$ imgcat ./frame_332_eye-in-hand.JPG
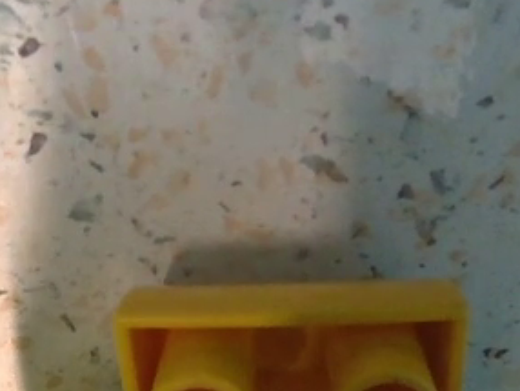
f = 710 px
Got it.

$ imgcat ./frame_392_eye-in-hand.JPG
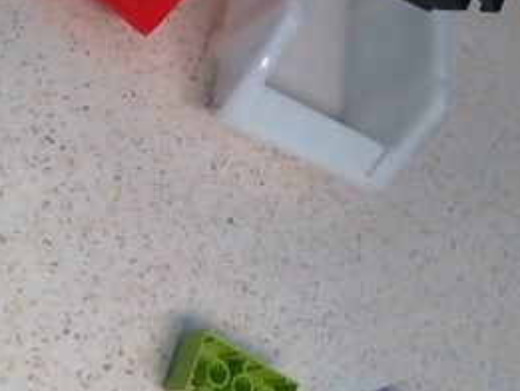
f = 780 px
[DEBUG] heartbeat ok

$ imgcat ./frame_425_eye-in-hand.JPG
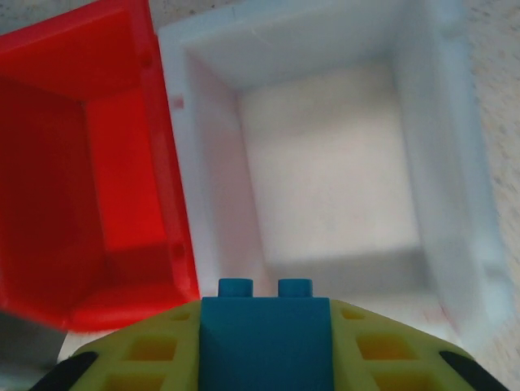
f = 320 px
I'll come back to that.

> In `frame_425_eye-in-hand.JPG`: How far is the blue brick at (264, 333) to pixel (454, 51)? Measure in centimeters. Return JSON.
{"answer_cm": 11.7}
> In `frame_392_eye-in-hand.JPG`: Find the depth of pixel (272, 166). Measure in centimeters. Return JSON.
{"answer_cm": 46.2}
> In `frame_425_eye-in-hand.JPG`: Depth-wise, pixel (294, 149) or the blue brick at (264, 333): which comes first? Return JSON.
{"answer": "blue brick at (264, 333)"}
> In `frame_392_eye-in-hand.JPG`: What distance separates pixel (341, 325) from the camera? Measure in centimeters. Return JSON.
{"answer_cm": 46.5}
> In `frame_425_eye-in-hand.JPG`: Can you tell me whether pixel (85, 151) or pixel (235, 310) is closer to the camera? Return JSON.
{"answer": "pixel (235, 310)"}
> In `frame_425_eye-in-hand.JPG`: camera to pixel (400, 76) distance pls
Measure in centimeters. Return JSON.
{"answer_cm": 17.0}
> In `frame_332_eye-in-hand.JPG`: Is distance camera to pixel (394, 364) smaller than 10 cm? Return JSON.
{"answer": true}
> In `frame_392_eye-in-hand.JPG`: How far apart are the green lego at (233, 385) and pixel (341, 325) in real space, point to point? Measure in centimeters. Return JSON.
{"answer_cm": 9.7}
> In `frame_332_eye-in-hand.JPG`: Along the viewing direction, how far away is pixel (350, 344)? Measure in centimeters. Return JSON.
{"answer_cm": 6.6}
